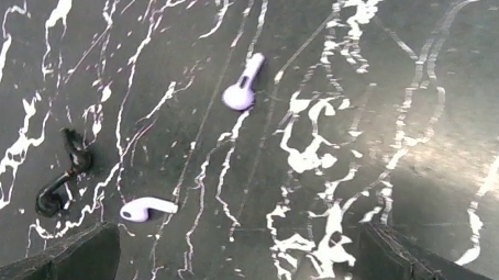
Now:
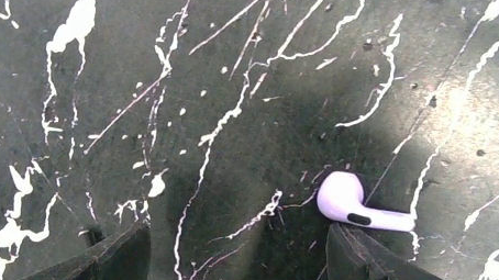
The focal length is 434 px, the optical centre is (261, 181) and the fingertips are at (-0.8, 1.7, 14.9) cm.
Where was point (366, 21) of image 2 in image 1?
out of view
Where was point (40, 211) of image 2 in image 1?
[39, 124]
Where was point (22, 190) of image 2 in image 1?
[29, 113]
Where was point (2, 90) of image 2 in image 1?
[20, 54]
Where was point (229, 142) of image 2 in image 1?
[145, 58]
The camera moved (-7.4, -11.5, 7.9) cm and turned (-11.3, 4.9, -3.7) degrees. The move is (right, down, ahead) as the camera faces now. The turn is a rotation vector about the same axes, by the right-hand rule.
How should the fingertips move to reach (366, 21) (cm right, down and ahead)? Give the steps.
Match in image 1: out of view, so can't triangulate
Estimated depth ≈ 13.9 cm
Right of the camera = (x - centre x) · depth / focal length = (366 - 261) · 13.9 / 434 = 3.4 cm
Down from the camera = (y - centre y) · depth / focal length = (21 - 181) · 13.9 / 434 = -5.1 cm
Offset = (right, down, depth) - fingertips = (3.4, -5.1, 13.9) - (-0.8, 1.7, 14.9) = (4.2, -6.8, -1.0) cm
If I closed now, would that point be between the fingertips? no
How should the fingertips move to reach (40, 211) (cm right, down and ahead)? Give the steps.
Match in image 1: (39, 124)
Lens distortion: small
With the camera's turn undone = (39, 124) rotated by (11.3, -4.9, 3.7) degrees = (-16, 11)
Disparity in y = 11 - 211 = -200 px
Pixels from centre = 11 - 181 = -170 px
Depth = (focal length · move down - pixels from centre · move ahead) / disparity = (434 · (-11.5) - (-170) · 7.9) / (-200) = (-4991 - (-1343)) / (-200) = -3648 / (-200) = 18.2 cm
Right of the camera = (x - centre x) · depth / focal length = (40 - 261) · 18.2 / 434 = -9.3 cm
Down from the camera = (y - centre y) · depth / focal length = (211 - 181) · 18.2 / 434 = 1.3 cm
Offset = (right, down, depth) - fingertips = (-9.3, 1.3, 18.2) - (-0.8, 1.7, 14.9) = (-8.5, -0.4, 3.3) cm
If I closed now, would that point be between the fingertips? no
